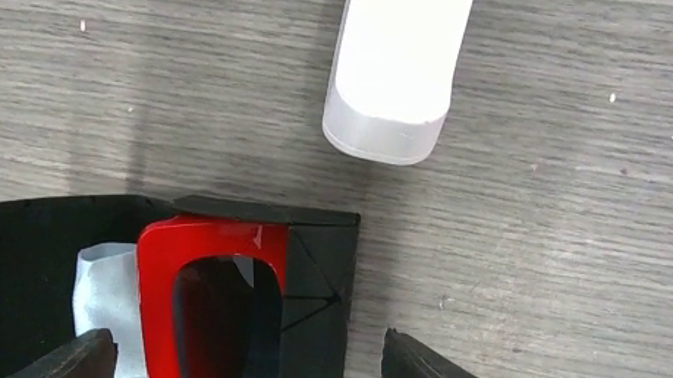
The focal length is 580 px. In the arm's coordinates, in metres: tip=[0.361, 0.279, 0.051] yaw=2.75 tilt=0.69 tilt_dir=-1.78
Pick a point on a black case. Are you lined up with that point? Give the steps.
Black case: at (30, 241)
Spot straight below the gripper: (255, 328)
Offset right in the image ≈ -0.057 m
Offset up in the image ≈ 0.027 m
Image right, in the arm's axes = (cos(yaw), sin(yaw)) = (cos(2.75), sin(2.75)) = (-0.924, 0.382)
Image up, in the arm's axes = (-sin(yaw), cos(yaw)) = (-0.382, -0.924)
Move = offset right × image right + offset up × image up = -0.057 × (-0.924, 0.382) + 0.027 × (-0.382, -0.924) = (0.042, -0.047) m
New position = tip + move = (0.361, 0.279) + (0.042, -0.047) = (0.403, 0.232) m
Distance to move = √(0.042² + (-0.047)²) = 0.063 m
Lined up (within 0.02 m)? 0.063 ≥ 0.02, so no
